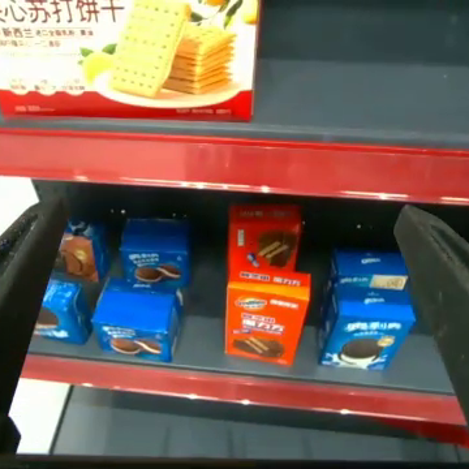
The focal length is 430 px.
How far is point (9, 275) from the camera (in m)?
0.097
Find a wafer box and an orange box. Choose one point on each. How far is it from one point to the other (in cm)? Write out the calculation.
Wafer box: pixel (146, 59), depth ~ 31.0 cm
Orange box: pixel (267, 295), depth ~ 61.4 cm
Gap in the image plane ~ 25.3 cm
Depth gap = 61.4 - 31.0 = 30.4 cm
Distance = sqrt(gap in the image plane**2 + depth gap**2) = sqrt(25.3**2 + 30.4**2) = 39.6 cm
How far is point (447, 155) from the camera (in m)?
0.318
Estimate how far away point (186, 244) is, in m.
0.726
